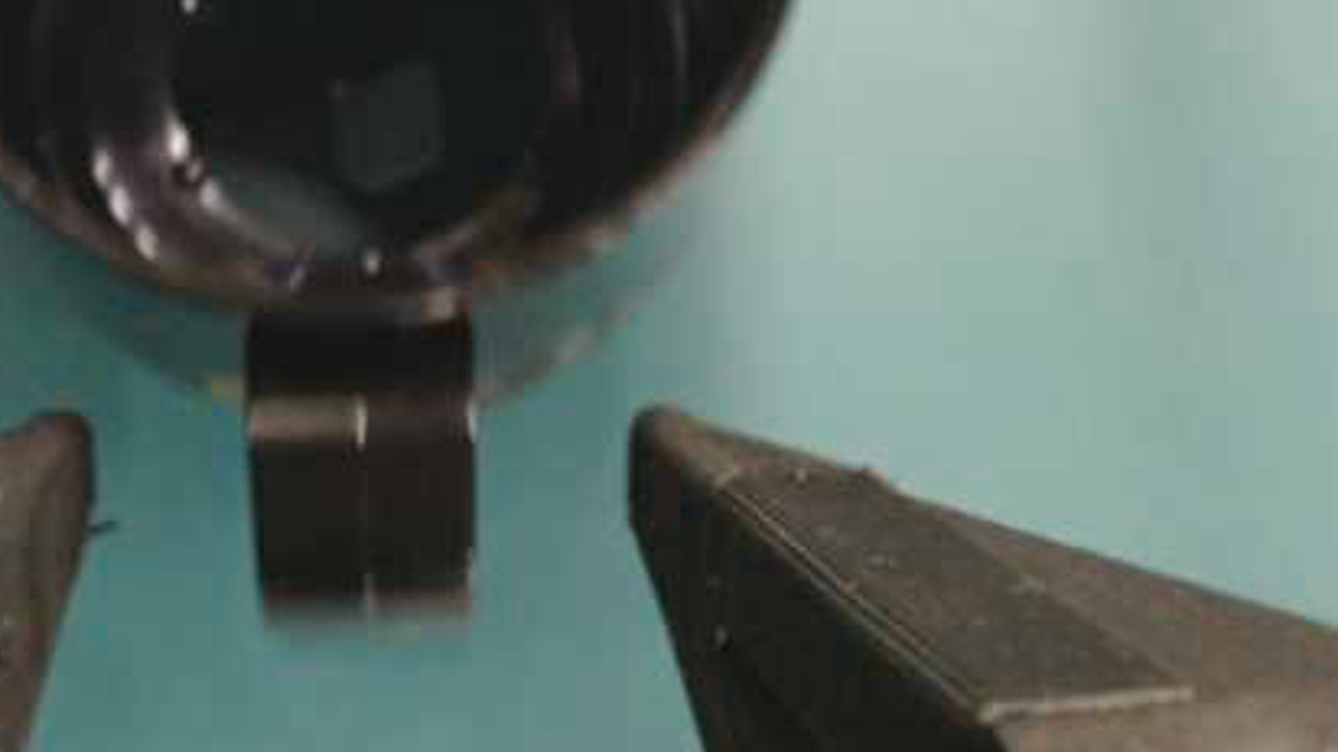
4cm: is the handle near (x=359, y=493) wider than that?
no
Report the depth value at the handle near (x=359, y=493). (in centimetres)
about 14.6cm
